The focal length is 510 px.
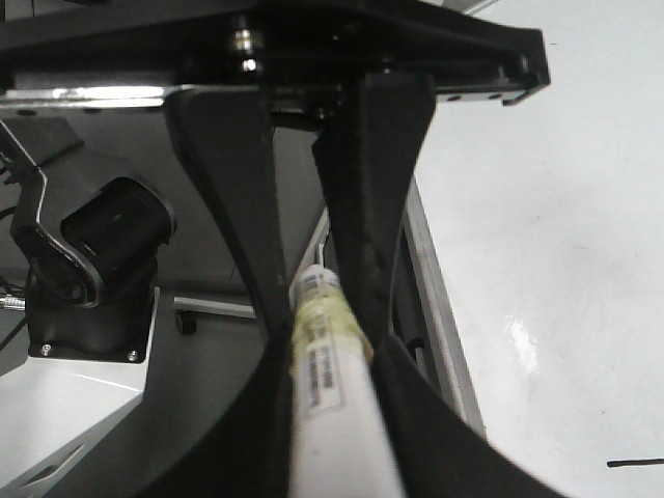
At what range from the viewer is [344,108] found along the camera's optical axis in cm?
13.0

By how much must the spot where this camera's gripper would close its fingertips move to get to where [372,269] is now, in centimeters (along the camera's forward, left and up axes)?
(0.2, -0.8, 2.4)

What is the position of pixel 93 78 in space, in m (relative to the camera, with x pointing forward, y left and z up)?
(0.120, 0.057, 0.037)

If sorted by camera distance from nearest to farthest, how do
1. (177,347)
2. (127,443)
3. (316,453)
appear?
(316,453)
(127,443)
(177,347)

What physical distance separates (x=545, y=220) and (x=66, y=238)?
40.2cm

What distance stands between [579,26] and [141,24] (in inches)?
23.84

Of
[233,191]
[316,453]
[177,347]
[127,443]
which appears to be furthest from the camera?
[177,347]

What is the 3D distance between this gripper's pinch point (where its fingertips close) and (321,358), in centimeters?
2.7

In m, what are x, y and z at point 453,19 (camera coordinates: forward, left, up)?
(0.128, -0.029, 0.055)

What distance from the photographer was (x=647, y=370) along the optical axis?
0.372 m

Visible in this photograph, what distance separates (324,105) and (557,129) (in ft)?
1.513

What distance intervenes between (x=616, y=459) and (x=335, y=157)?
337mm

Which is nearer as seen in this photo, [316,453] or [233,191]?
[316,453]

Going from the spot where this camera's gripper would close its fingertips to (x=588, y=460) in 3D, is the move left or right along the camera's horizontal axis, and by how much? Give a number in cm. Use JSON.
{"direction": "right", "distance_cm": 17.6}

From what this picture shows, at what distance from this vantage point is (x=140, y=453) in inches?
44.13

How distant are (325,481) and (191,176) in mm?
86

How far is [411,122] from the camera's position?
129mm

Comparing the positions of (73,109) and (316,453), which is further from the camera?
(73,109)

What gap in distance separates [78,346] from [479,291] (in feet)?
1.170

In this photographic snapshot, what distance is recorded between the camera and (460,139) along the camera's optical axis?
1.955 ft

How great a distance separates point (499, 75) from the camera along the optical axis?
0.135 metres

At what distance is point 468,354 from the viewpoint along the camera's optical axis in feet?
1.467

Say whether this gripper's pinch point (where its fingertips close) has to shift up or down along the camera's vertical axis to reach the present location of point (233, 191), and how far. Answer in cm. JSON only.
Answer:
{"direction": "up", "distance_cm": 4.3}

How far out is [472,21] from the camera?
0.130 meters

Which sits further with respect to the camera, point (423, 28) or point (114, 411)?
point (114, 411)

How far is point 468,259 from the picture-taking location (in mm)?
503

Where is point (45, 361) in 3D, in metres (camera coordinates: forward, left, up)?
(0.431, 0.245, -0.104)
